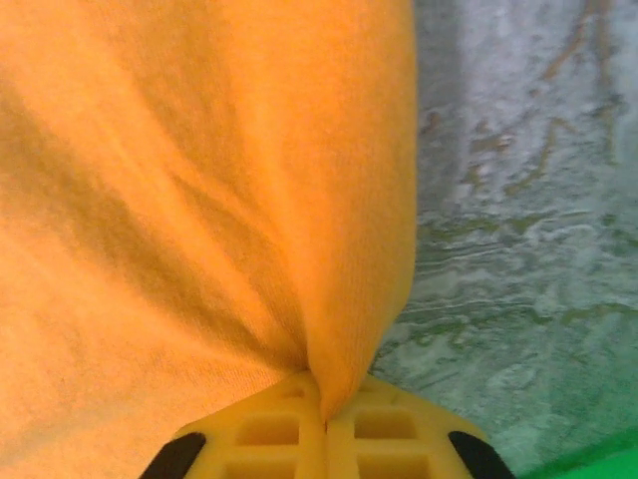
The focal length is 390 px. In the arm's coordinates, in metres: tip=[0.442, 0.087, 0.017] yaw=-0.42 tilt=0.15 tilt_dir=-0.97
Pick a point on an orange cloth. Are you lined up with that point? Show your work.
Orange cloth: at (206, 155)
Going straight down, the gripper lands at: (323, 382)
Offset right in the picture ≈ -0.019 m
Offset up in the picture ≈ 0.057 m
Picture right, in the arm's axes = (cos(yaw), sin(yaw)) = (cos(-0.42), sin(-0.42)) = (0.913, -0.408)
Picture up, in the arm's axes = (-sin(yaw), cos(yaw)) = (0.408, 0.913)
Move = offset right × picture right + offset up × picture up = -0.019 × (0.913, -0.408) + 0.057 × (0.408, 0.913) = (0.006, 0.060) m
Goal = tip + move = (0.442, 0.087) + (0.006, 0.060) = (0.448, 0.147) m
Length of the move = √(0.006² + 0.060²) = 0.060 m
Lined up (within 0.02 m)? 0.060 ≥ 0.02, so no
